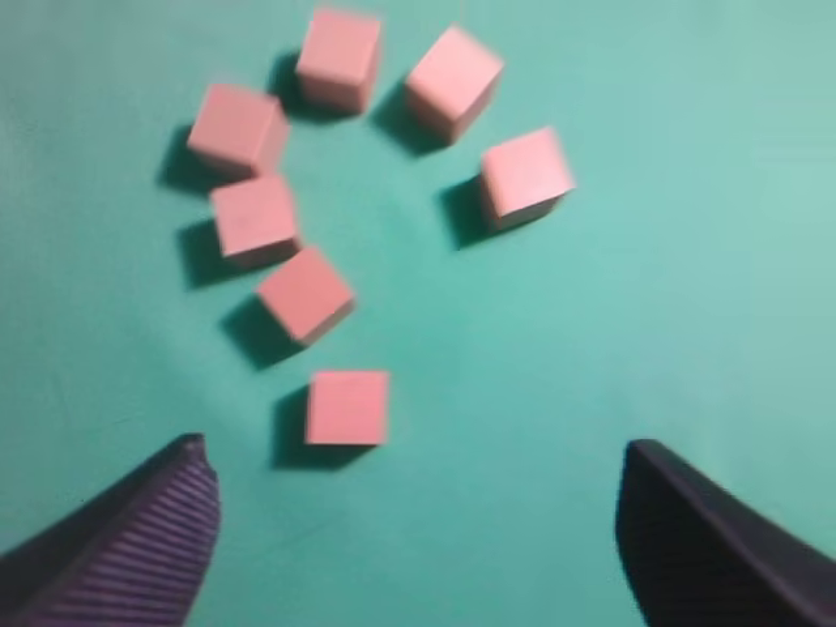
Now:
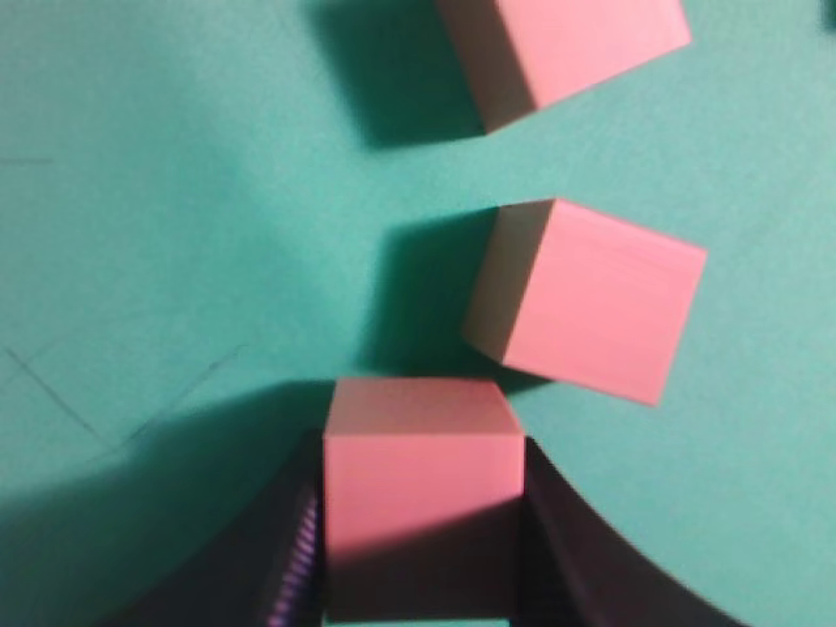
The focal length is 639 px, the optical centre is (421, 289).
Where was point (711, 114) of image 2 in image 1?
[404, 305]
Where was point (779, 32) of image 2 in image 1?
[424, 260]
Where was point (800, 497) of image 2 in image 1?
[522, 476]
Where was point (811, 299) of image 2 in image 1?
[488, 373]
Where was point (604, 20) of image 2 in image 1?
[308, 300]
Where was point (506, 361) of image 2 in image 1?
[306, 441]
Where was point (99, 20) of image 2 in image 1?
[135, 356]
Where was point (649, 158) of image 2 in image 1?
[381, 333]
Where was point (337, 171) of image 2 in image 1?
[241, 384]
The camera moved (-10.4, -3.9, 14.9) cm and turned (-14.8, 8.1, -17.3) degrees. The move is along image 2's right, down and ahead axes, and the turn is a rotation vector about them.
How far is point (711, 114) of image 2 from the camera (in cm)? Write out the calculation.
Match in image 1: (404, 305)
Lens distortion: small
Corrected for the turn = (404, 305) rotated by (14.8, -8.1, 17.3) degrees = (333, 118)
Shift in x = 333 - 711 = -378 px
Pixels from centre = 333 - 421 = -88 px
Depth = (focal length * move right - pixels from centre * move ahead) / shift = (639 * (-10.4) - (-88) * 14.9) / (-378) = (-6645.6 - (-1311.2)) / (-378) = -5334.4 / (-378) = 14.1 cm
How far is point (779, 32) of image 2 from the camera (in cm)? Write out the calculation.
Match in image 1: (424, 260)
Lens distortion: small
Corrected for the turn = (424, 260) rotated by (14.8, -8.1, 17.3) degrees = (367, 78)
Shift in x = 367 - 779 = -412 px
Pixels from centre = 367 - 421 = -54 px
Depth = (focal length * move right - pixels from centre * move ahead) / shift = (639 * (-10.4) - (-54) * 14.9) / (-412) = (-6645.6 - (-804.6)) / (-412) = -5841 / (-412) = 14.2 cm
